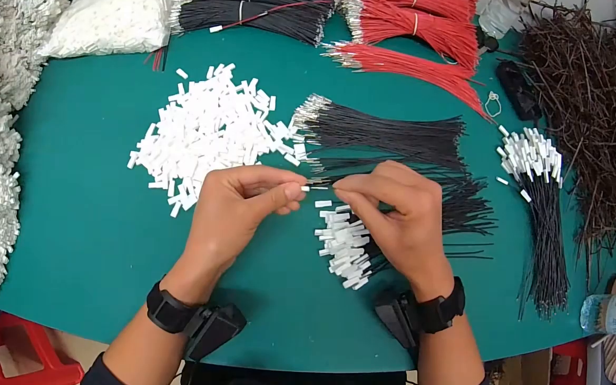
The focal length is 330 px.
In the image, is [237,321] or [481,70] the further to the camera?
[481,70]

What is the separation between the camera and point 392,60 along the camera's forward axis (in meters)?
0.44

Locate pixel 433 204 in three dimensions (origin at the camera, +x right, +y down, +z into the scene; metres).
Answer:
(0.107, 0.009, 0.260)

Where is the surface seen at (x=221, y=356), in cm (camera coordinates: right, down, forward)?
(-9.1, 18.5, 32.3)

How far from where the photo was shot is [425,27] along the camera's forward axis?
1.385ft

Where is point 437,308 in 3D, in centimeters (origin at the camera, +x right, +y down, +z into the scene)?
(13.0, 10.9, 28.4)

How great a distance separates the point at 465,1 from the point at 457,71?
0.457ft

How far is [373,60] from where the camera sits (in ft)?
1.42

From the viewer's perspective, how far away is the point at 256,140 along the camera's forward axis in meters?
0.38

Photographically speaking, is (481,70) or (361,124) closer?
(361,124)

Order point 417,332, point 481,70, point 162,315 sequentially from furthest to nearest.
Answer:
point 481,70 → point 417,332 → point 162,315

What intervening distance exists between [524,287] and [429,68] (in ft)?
1.14

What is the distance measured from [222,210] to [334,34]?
0.33 m

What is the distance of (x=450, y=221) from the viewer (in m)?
0.39

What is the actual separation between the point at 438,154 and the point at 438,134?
0.03 m

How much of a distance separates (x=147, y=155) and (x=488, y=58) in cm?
57.3

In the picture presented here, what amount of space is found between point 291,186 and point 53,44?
1.463 ft

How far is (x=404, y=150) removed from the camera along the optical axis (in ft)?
1.32

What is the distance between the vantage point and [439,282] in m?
0.28

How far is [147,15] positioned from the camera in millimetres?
377

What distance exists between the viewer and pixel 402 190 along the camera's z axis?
26.0 centimetres

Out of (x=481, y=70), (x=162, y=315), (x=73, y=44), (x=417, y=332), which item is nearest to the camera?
(x=162, y=315)

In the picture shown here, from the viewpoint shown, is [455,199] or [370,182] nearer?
[370,182]
